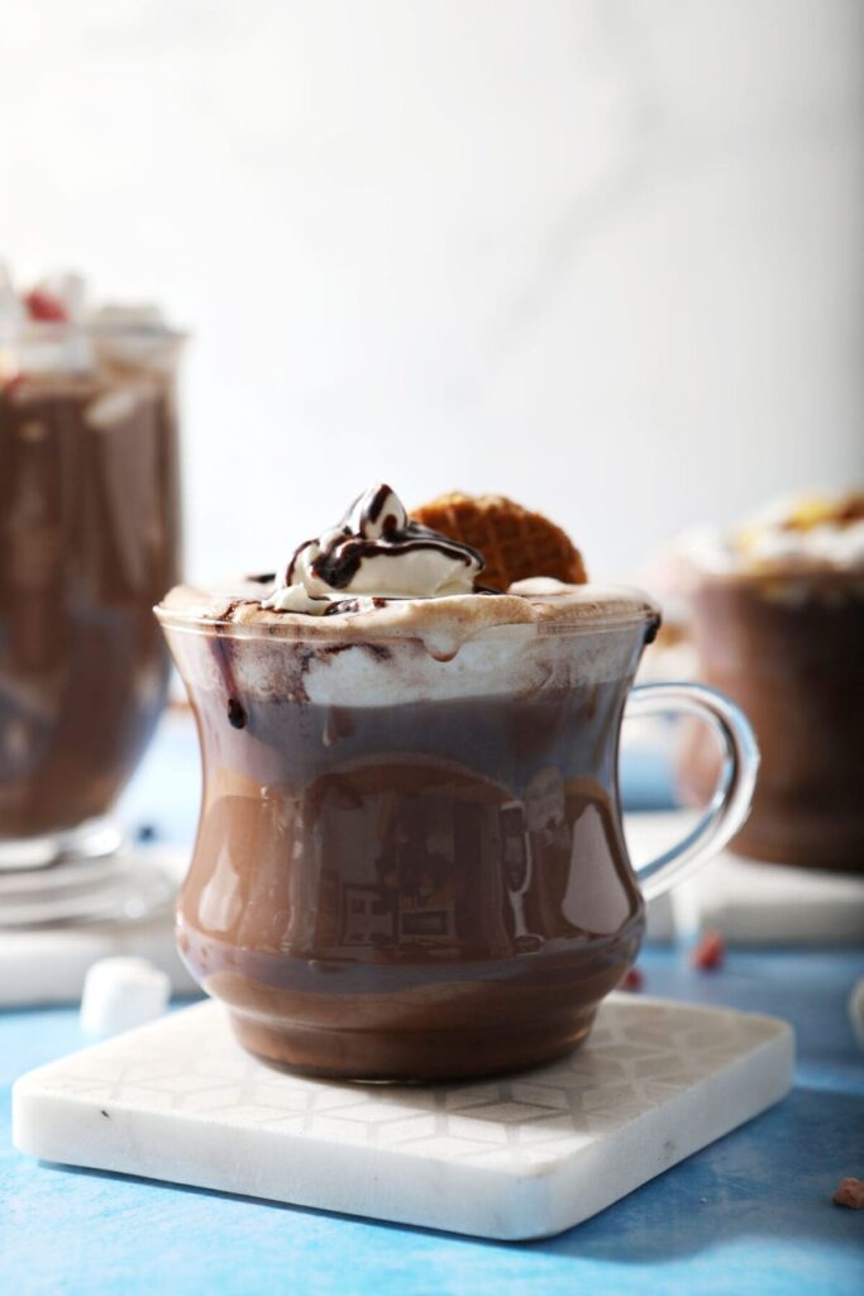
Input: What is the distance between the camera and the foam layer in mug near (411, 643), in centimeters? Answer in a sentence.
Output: Seen from the camera, the foam layer in mug near (411, 643) lies at a depth of 42.7 cm.
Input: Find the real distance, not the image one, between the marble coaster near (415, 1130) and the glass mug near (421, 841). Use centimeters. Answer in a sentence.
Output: From the marble coaster near (415, 1130) to the glass mug near (421, 841) it is 4.9 cm.
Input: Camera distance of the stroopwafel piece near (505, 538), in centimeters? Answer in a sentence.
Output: In this image, the depth of the stroopwafel piece near (505, 538) is roughly 47.0 cm.
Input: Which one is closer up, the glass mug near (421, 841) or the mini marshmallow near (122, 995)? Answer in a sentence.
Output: Of the mini marshmallow near (122, 995) and the glass mug near (421, 841), the one nearer the lens is the glass mug.
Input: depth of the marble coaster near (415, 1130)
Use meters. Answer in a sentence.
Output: Seen from the camera, the marble coaster near (415, 1130) lies at a depth of 0.427 m.
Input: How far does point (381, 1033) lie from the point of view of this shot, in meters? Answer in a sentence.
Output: The camera is separated from point (381, 1033) by 0.444 m.
